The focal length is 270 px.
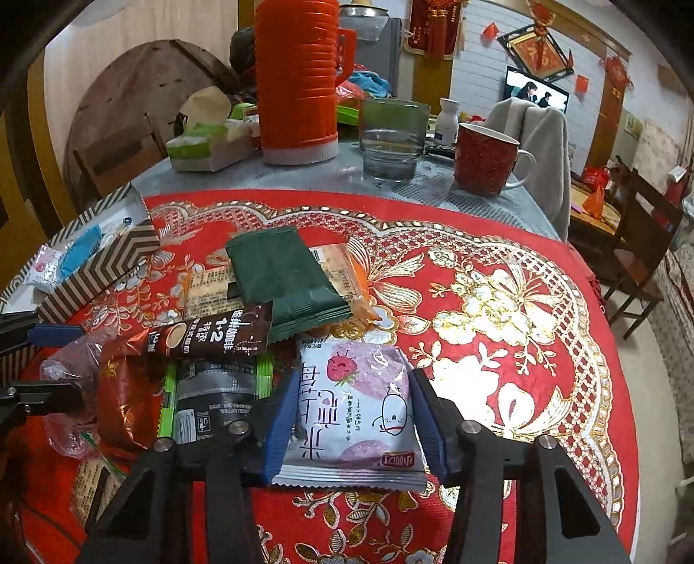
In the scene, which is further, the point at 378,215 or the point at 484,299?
the point at 378,215

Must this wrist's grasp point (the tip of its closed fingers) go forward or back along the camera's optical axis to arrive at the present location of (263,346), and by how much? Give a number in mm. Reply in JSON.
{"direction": "back", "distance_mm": 20}

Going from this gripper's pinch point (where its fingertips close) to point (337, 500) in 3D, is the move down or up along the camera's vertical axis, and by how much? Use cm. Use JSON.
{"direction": "down", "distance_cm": 4.9}

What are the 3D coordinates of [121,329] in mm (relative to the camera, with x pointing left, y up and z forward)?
(178, -17, 152)

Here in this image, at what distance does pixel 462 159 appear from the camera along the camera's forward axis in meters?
0.289

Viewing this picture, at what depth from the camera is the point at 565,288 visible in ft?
0.622

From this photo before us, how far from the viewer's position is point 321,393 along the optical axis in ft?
0.349

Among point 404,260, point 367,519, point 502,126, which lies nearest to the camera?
point 367,519

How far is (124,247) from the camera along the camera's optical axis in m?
0.180

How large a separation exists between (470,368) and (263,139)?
1.367 feet

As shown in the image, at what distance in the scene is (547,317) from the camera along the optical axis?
6.56 inches

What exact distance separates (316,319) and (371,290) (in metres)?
0.061

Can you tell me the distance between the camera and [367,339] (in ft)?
0.508

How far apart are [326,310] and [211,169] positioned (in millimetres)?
379

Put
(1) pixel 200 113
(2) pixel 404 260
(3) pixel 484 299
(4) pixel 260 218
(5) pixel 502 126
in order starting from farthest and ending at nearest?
(5) pixel 502 126
(1) pixel 200 113
(4) pixel 260 218
(2) pixel 404 260
(3) pixel 484 299

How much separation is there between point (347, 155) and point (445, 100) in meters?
0.274

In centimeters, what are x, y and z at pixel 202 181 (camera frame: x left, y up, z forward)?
(23.6, 20.4, 34.7)

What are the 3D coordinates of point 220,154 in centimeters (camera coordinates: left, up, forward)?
(21.0, 25.2, 34.9)

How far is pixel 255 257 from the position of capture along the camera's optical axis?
15.6cm

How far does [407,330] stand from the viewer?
16.0cm

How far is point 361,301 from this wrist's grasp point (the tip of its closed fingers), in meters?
0.045

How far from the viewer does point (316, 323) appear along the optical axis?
132 millimetres

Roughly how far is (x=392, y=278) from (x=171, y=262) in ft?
0.635

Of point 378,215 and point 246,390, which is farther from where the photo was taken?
point 378,215

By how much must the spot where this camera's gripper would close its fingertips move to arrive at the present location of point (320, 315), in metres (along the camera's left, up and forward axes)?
(0.015, 0.033, 0.004)

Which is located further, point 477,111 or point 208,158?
point 477,111

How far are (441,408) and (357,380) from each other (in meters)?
0.037
